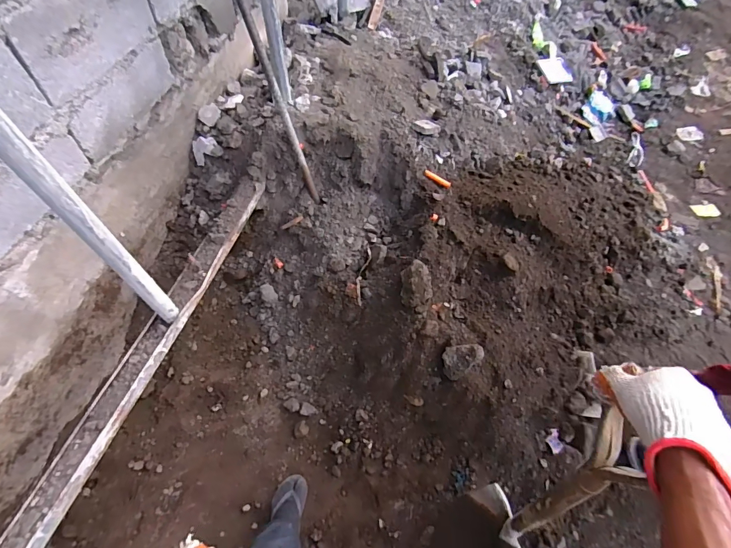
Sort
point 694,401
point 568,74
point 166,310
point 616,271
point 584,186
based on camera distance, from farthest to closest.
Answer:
point 568,74 → point 584,186 → point 616,271 → point 166,310 → point 694,401

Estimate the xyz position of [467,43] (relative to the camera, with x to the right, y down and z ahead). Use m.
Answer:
(0.494, -1.113, 1.917)

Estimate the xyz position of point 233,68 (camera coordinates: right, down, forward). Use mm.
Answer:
(-513, -802, 1544)

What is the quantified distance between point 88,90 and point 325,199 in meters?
0.746

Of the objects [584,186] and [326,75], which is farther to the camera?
[584,186]

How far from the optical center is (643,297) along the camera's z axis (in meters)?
1.586

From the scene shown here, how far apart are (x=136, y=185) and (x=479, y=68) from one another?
1.551 m

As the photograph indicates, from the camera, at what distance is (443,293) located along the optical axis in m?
1.274

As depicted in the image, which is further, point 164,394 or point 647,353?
point 647,353

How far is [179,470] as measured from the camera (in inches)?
48.92

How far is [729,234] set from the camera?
181.9 centimetres

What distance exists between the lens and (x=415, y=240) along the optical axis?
1.317 meters

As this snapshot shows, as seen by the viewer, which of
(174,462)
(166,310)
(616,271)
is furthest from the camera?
(616,271)

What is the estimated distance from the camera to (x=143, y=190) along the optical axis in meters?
1.262

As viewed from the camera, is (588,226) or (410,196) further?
(588,226)

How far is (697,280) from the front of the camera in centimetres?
165.3

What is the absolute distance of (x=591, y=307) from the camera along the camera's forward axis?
1514 mm

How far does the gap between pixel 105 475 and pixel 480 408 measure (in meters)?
1.148

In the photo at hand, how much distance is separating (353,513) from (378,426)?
25.9 centimetres

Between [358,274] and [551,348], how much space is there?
0.703 m

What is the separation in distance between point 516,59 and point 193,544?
2299 mm

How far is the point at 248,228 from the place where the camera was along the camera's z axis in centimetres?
148.4

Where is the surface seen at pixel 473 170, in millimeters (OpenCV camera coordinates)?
(428, -413, 1575)
